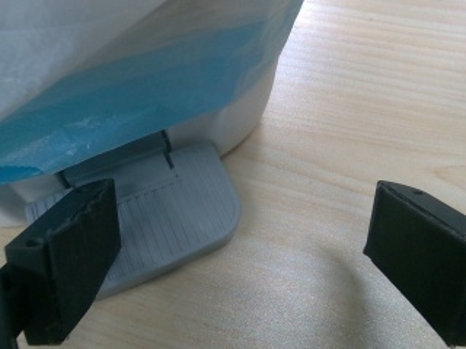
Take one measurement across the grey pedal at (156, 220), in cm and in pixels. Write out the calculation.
Physical size ≈ 4.2 cm
Edges: (132, 163), (176, 266)
Apparent size = √((176 - 132)² + (266 - 163)²) = 112 px
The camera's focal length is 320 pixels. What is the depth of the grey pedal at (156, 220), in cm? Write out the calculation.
Distance = focal length · physical size / apparent size = 320 · 4.2 / 112 = 12.0 cm
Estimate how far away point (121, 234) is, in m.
0.098
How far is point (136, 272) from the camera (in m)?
0.103
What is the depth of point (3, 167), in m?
0.085
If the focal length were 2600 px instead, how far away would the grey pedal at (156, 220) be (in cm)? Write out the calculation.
Distance = focal length · physical size / apparent size = 2600 · 4.2 / 112 = 97.5 cm
